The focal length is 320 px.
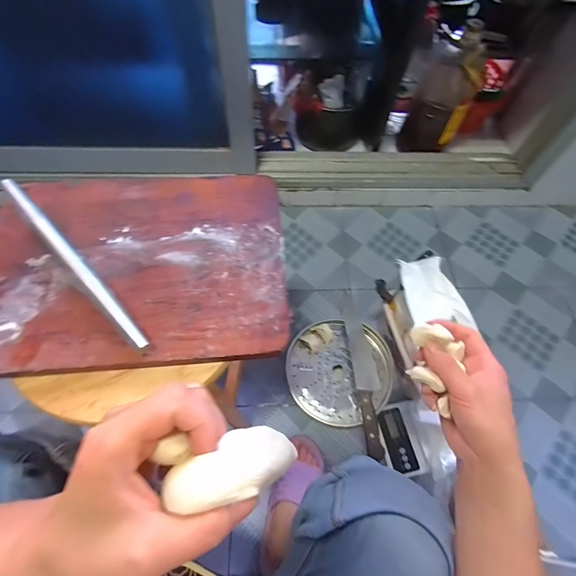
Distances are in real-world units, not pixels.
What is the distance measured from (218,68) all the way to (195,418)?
2.411 ft

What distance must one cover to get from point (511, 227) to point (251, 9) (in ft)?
3.001

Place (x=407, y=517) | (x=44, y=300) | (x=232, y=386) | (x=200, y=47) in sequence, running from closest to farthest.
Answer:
1. (x=407, y=517)
2. (x=44, y=300)
3. (x=232, y=386)
4. (x=200, y=47)

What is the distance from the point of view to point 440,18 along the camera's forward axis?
2.503 ft

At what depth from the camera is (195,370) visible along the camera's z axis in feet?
1.113

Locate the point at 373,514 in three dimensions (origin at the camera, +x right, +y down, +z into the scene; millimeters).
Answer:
(79, 209, 293)

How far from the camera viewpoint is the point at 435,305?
0.571m

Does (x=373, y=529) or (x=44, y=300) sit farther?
(x=44, y=300)

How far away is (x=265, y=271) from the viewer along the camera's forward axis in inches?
14.53

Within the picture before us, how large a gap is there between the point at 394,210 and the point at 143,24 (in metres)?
0.785

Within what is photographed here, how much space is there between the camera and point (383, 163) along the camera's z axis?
0.923 metres

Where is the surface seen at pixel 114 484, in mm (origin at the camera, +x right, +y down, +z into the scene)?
(-81, 91, 148)

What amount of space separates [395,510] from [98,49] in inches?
47.34

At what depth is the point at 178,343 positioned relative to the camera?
327 millimetres

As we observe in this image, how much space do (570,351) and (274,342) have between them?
832mm

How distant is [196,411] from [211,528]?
0.181 ft

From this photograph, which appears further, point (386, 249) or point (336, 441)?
point (386, 249)

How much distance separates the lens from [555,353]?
2.556 feet

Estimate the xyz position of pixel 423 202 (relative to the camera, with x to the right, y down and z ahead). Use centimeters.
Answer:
(41.4, -26.0, 96.7)

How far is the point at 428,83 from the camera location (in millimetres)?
879

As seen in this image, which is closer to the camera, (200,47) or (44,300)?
(44,300)

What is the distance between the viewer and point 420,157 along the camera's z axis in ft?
3.043

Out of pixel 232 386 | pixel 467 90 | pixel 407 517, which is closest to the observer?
pixel 407 517
